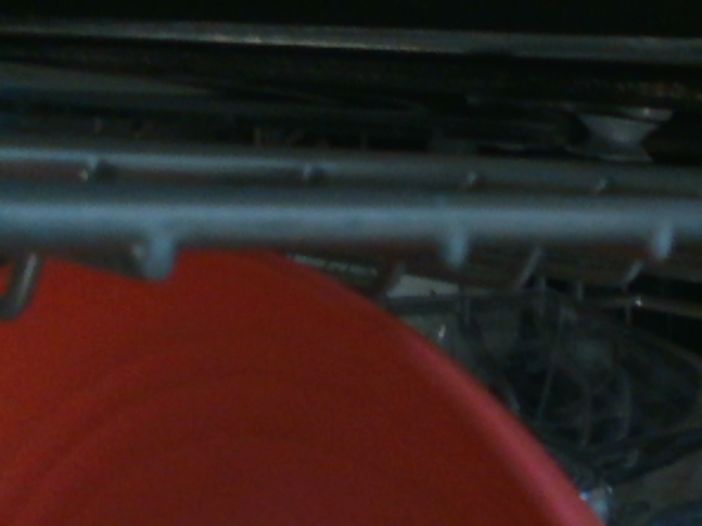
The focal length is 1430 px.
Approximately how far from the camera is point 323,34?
436mm

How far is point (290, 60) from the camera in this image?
449 mm

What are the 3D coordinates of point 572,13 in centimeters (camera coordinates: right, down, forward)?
(5.8, -6.5, 37.4)

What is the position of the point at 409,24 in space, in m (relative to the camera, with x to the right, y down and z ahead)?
(0.017, -0.069, 0.413)

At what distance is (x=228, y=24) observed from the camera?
0.463 m

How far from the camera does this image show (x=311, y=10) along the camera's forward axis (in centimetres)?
43.8

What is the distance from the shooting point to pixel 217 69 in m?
0.471

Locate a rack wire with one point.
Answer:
(368,214)

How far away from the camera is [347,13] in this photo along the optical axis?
0.429 metres

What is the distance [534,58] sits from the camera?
0.387m

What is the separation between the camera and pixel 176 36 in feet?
1.563
